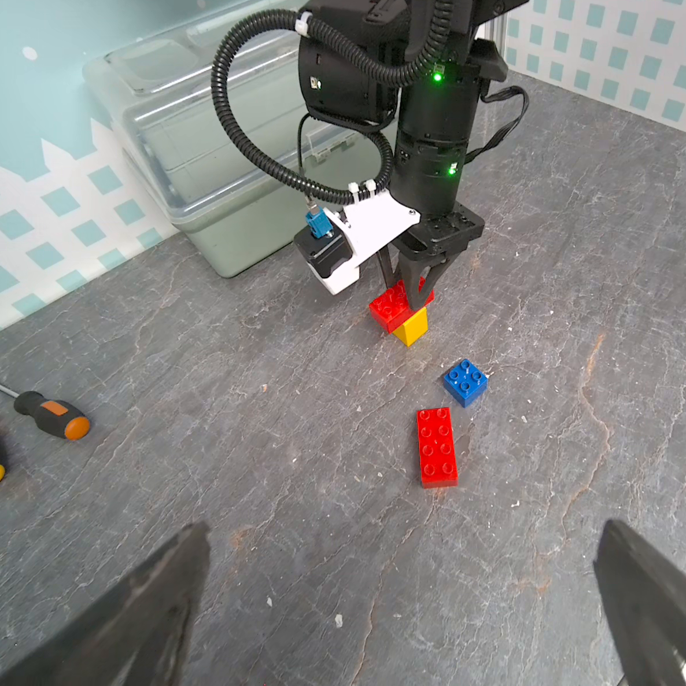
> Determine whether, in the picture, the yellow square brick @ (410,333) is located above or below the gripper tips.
above
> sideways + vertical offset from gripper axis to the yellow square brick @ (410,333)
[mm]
right by 12; down by 106
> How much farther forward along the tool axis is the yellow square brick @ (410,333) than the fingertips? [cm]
31.0
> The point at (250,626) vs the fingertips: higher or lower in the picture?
lower
